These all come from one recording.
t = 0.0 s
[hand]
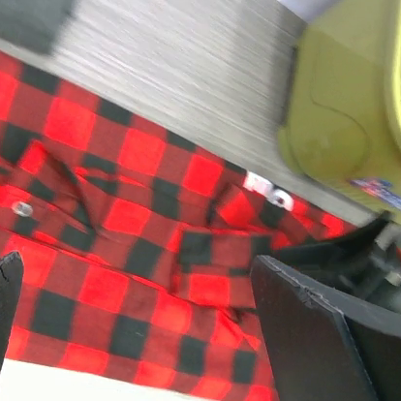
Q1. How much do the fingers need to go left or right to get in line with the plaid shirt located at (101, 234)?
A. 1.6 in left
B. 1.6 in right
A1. A.

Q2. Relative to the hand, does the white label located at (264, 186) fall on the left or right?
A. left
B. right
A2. B.

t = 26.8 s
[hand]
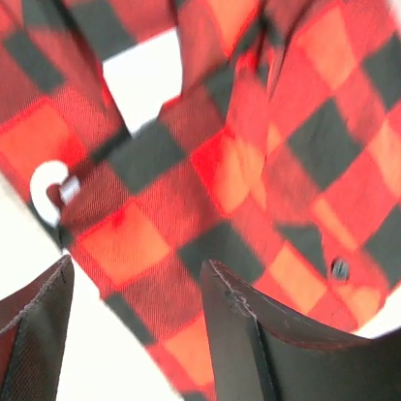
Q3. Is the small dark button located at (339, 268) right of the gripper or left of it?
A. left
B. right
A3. B.

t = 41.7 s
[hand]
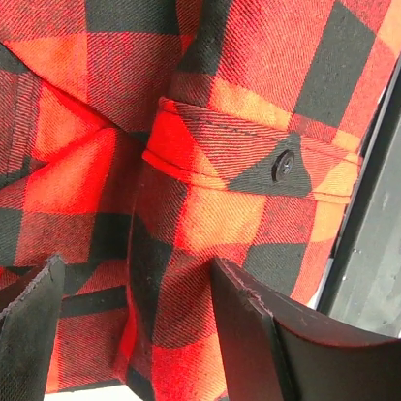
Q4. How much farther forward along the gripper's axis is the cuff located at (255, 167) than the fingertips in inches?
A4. 0.8 in

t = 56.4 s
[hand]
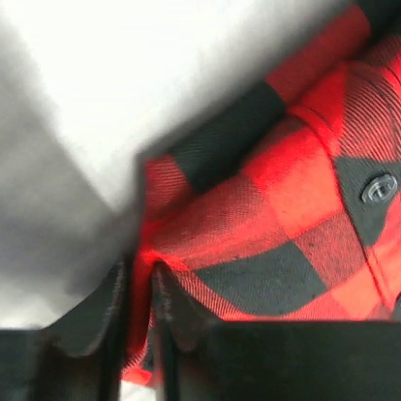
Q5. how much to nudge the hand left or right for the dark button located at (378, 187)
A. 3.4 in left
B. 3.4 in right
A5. B.

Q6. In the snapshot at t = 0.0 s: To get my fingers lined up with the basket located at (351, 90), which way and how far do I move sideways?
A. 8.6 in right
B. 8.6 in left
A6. A.

